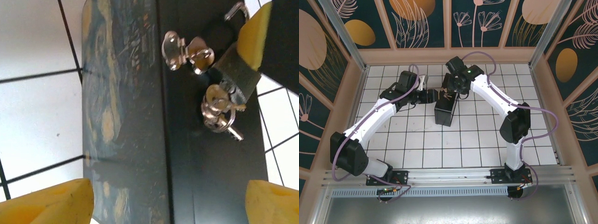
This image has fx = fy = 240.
In camera coordinates, pixel (49, 143) has a depth of 26.9 cm.
Checking pixel (273, 160) against pixel (166, 216), the one with less depth is pixel (166, 216).
The estimated distance from the small padlock at (238, 75) to pixel (185, 212) is 8.6 cm.
The distance from the camera to pixel (185, 212) comes out to 12.8 cm.
